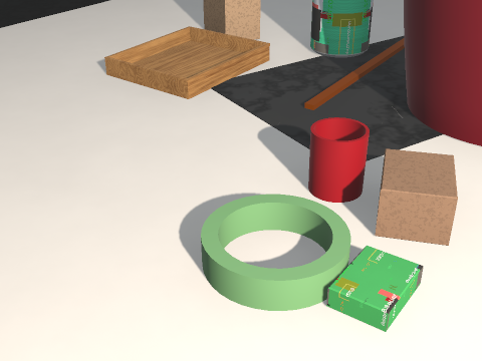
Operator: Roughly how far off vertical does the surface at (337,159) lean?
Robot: 1°.
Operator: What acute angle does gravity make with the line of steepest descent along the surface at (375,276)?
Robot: 90°.
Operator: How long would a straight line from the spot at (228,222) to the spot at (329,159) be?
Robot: 96 mm.
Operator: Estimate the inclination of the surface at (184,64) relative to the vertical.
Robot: 90°.
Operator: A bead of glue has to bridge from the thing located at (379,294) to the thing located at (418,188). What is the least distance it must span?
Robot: 34 mm.
